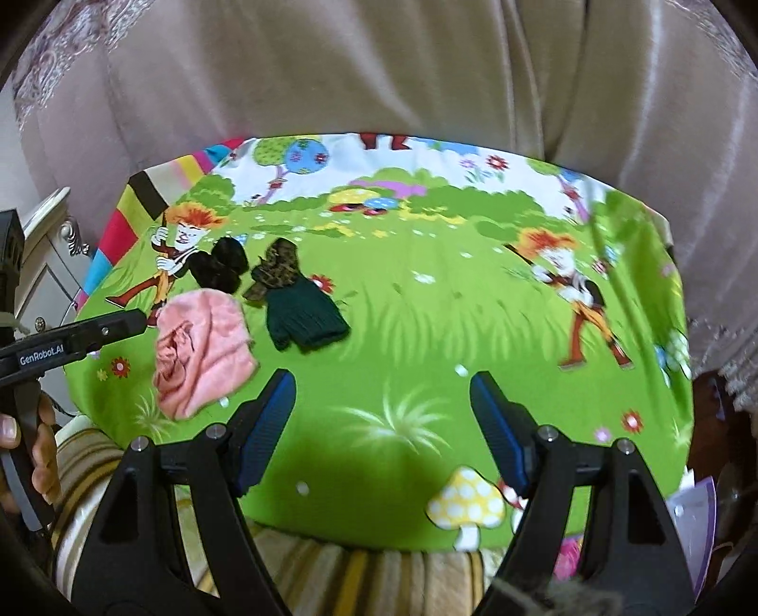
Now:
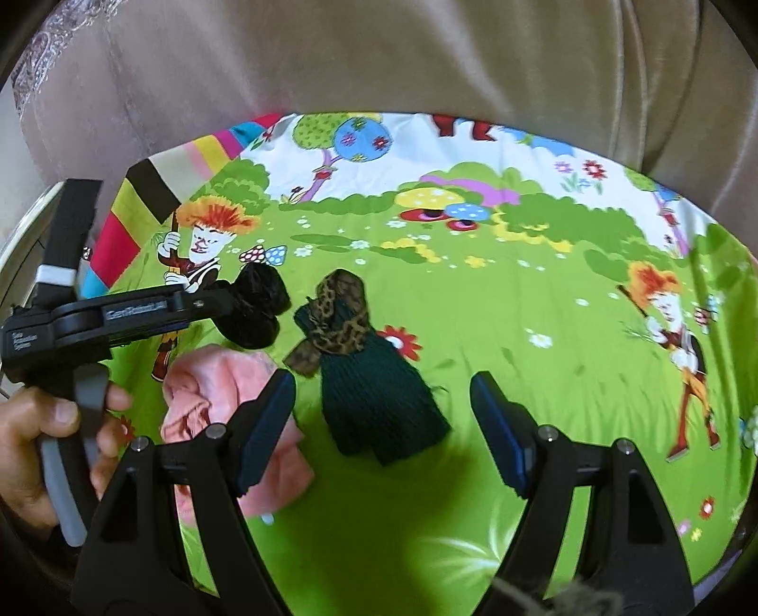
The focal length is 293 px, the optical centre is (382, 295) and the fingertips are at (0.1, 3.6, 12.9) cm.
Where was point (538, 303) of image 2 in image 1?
[426, 257]
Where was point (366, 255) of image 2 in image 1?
[302, 235]
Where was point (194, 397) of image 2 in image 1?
[180, 319]
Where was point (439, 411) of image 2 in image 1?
[341, 316]
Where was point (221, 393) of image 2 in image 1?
[200, 313]
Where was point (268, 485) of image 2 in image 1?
[226, 373]
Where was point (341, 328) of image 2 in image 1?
[279, 268]
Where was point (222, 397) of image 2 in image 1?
[201, 317]
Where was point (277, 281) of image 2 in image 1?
[240, 248]
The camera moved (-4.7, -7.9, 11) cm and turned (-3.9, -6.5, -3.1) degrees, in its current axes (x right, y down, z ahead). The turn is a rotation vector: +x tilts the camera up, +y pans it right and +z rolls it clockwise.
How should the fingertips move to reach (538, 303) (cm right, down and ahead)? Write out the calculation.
In image 1: (426, 257)
Lens distortion: too large to triangulate
Estimated depth: about 25.1 cm
Right of the camera: about 14.9 cm
Down from the camera: about 0.8 cm
Offset = (right, down, depth) - fingertips = (14.9, 0.8, 25.1) - (0.1, 3.6, 12.9) = (14.8, -2.8, 12.2) cm
Between the fingers? no
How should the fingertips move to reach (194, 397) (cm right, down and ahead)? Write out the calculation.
In image 1: (180, 319)
Lens distortion: too large to triangulate
Estimated depth: about 17.4 cm
Right of the camera: about -14.0 cm
Down from the camera: about 7.5 cm
Offset = (right, down, depth) - fingertips = (-14.0, 7.5, 17.4) - (0.1, 3.6, 12.9) = (-14.1, 3.9, 4.5) cm
Between the fingers? no
